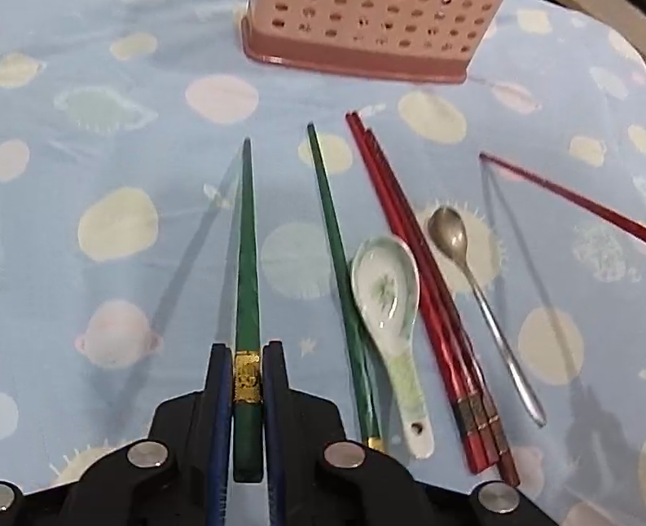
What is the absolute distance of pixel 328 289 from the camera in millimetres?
265

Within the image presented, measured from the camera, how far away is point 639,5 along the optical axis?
0.63m

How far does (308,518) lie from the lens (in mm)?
67

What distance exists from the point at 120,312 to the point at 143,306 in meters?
0.01

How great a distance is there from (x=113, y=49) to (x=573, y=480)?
40.8 centimetres

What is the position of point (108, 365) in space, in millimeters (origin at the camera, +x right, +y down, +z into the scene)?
(-98, 49, 214)

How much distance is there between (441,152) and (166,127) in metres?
0.18

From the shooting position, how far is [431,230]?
0.30 metres

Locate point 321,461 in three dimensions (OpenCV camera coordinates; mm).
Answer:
(0, 31, 75)

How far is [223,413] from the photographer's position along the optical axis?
0.293ft

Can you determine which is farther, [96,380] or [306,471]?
[96,380]

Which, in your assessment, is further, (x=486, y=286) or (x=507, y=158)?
(x=507, y=158)

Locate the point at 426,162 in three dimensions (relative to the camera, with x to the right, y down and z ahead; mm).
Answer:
(71, -66, 328)

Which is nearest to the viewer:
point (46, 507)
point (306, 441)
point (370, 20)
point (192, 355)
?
point (46, 507)

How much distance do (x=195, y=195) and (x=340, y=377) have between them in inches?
5.01

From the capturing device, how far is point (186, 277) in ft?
0.81

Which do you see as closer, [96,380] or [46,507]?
[46,507]

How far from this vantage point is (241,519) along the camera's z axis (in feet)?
0.65

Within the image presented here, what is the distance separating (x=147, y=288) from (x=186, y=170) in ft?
0.26

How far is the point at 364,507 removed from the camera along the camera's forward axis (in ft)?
0.21

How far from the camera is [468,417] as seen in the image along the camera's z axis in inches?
9.50

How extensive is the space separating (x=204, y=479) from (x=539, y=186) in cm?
33.7

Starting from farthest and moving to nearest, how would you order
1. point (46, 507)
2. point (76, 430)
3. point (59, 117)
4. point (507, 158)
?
1. point (507, 158)
2. point (59, 117)
3. point (76, 430)
4. point (46, 507)
